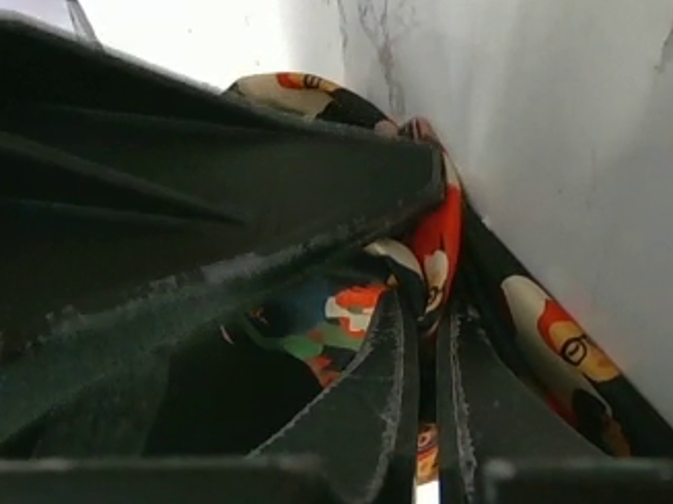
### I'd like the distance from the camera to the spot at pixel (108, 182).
12.8 centimeters

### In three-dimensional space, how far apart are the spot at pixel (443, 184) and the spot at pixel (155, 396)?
7.7 centimeters

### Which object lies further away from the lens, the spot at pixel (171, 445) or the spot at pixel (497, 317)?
the spot at pixel (171, 445)

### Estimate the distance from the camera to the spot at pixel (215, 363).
18.1 centimeters

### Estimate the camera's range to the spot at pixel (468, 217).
14.0 centimeters

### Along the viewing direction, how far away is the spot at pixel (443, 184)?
14.1 centimeters

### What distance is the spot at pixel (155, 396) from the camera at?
17.5 centimeters

